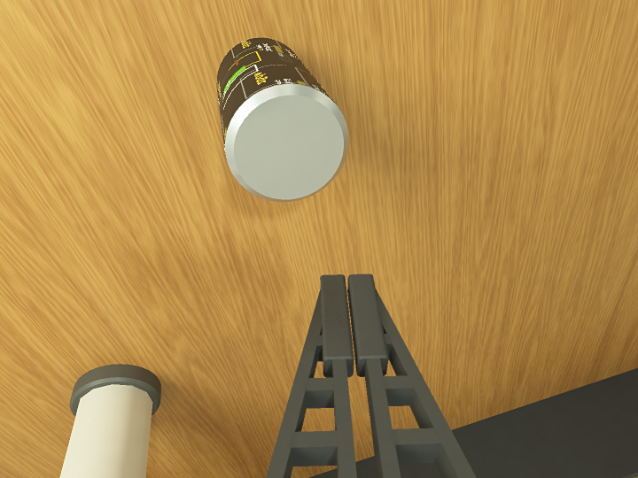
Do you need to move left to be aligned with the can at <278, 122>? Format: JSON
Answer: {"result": true}
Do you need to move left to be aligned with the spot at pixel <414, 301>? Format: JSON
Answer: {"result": false}
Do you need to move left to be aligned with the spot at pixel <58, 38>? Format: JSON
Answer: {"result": true}
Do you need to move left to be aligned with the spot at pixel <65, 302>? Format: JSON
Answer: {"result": true}
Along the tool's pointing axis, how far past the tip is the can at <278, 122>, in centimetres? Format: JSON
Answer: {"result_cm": 10.3}
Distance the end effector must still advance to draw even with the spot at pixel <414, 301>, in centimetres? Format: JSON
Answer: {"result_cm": 25.6}
